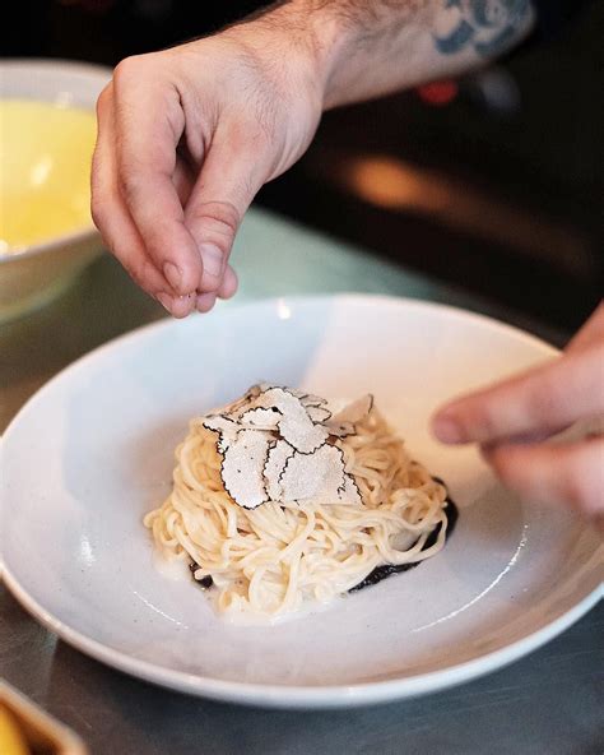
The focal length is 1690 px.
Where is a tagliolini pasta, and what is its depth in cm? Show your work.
Pixel: (305, 529)
Endpoints: (154, 540), (447, 504)
Size in pixels = sqrt((447 - 154)^2 + (540 - 504)^2) = 295 px
Physical size ≈ 11.5 cm
Depth = focal length * physical size / size in pixels = 1690 * 11.5 / 295 = 65.9 cm
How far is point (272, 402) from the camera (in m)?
0.66
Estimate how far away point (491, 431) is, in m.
0.56
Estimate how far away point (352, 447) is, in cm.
69.0
